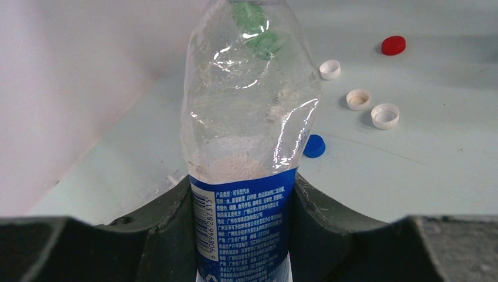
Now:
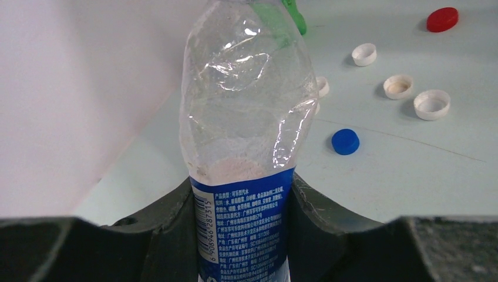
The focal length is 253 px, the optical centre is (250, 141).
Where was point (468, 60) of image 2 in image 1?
[413, 80]
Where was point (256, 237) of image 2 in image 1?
moved
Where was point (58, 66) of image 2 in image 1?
[17, 58]
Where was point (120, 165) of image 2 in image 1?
[82, 167]
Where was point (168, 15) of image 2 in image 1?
[142, 17]
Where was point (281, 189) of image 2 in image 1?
on the gripper
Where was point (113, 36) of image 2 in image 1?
[82, 33]
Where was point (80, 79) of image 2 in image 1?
[42, 74]
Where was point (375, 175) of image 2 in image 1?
[338, 176]
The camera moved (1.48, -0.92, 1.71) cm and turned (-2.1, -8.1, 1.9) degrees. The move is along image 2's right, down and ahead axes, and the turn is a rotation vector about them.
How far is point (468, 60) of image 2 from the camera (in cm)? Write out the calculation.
In image 1: (413, 80)
Lens distortion: small
Corrected for the turn = (413, 80) rotated by (2.1, 8.1, -1.9) degrees = (469, 56)
Shift in y = 56 − 60 = -4 px, too small to triangulate
Depth by eye ≈ 27.7 cm
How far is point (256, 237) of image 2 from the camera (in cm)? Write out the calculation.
In image 1: it moved, so can't triangulate
Depth by eye ≈ 10.0 cm
